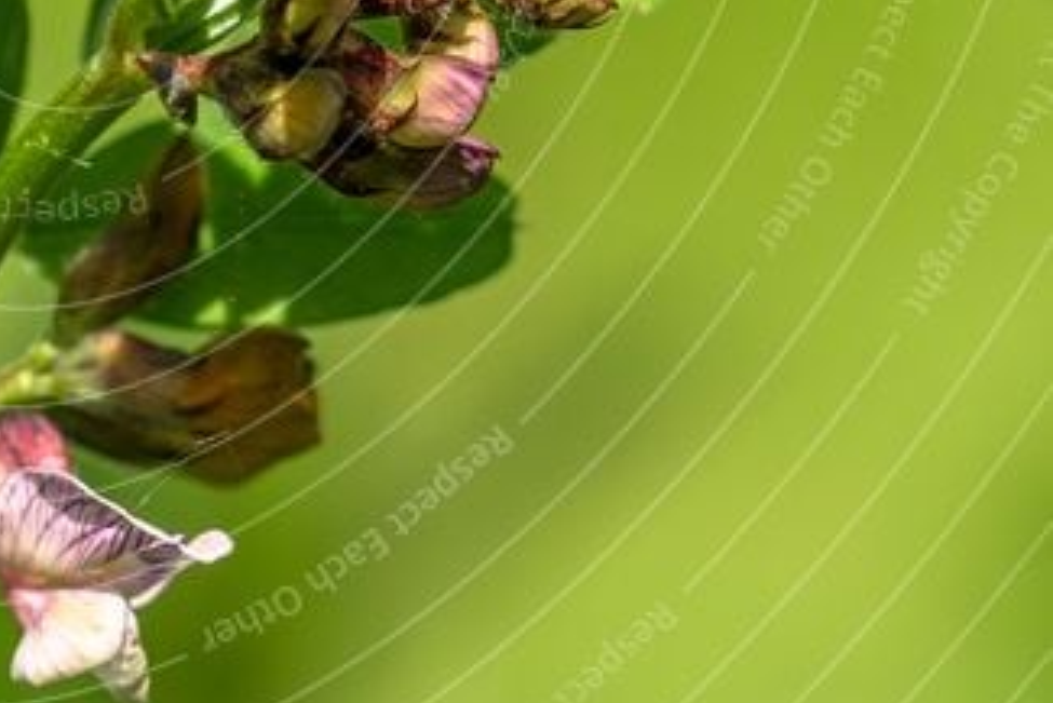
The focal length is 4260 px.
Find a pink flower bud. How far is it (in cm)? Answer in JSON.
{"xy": [72, 562], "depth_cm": 13.4}
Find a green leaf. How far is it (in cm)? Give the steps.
Pixel: (286, 244)
Edge pixels: (34, 218), (500, 264)
Apparent size = sqrt((500 - 34)^2 + (264 - 218)^2) = 468 px
True size ≈ 1.5 cm
Depth = focal length * true size / apparent size = 4260 * 1.5 / 468 = 13.7 cm
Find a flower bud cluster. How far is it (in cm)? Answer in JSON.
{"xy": [435, 34], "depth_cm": 12.4}
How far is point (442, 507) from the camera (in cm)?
21.2
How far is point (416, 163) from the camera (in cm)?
12.6
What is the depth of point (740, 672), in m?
0.214
